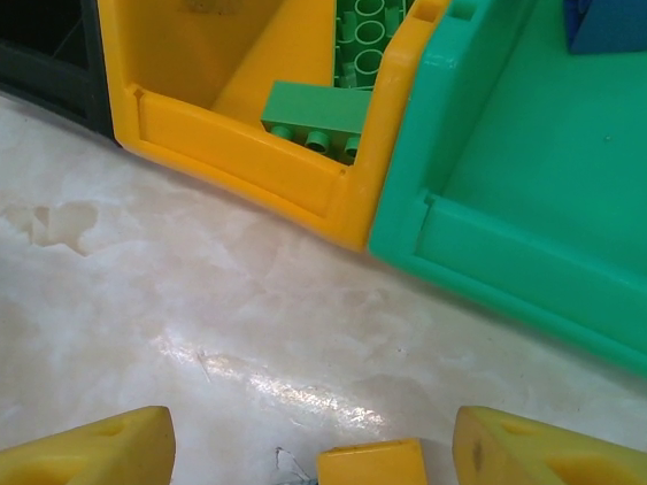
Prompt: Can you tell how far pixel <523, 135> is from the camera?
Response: I'd estimate 19.1 cm.

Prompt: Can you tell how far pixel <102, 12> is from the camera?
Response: I'd estimate 16.6 cm.

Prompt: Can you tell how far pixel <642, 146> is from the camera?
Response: I'd estimate 18.1 cm.

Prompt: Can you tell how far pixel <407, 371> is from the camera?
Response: I'd estimate 16.9 cm.

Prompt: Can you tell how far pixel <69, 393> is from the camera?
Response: I'd estimate 19.1 cm.

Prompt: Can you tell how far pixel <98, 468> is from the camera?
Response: I'd estimate 6.4 cm.

